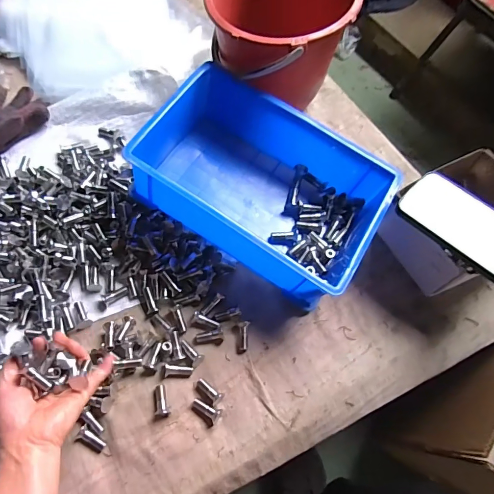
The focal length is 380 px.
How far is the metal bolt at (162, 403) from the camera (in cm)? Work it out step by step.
Edges: (157, 385), (163, 418)
True span ≈ 4.1 cm
Span in pixels = √((163 − 157)² + (418 − 385)²) = 34 px
Depth = focal length × true span / span in pixels = 380 × 4.1 / 34 = 45.8 cm
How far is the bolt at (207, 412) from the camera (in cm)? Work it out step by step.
Edges: (194, 399), (217, 421)
True span ≈ 3.8 cm
Span in pixels = √((217 − 194)² + (421 − 399)²) = 32 px
Depth = focal length × true span / span in pixels = 380 × 3.8 / 32 = 45.1 cm
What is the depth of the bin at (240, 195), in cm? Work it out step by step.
Edges: (151, 118), (365, 254)
True span ≈ 33.2 cm
Span in pixels = √((365 − 151)² + (254 − 118)²) = 254 px
Depth = focal length × true span / span in pixels = 380 × 33.2 / 254 = 49.7 cm
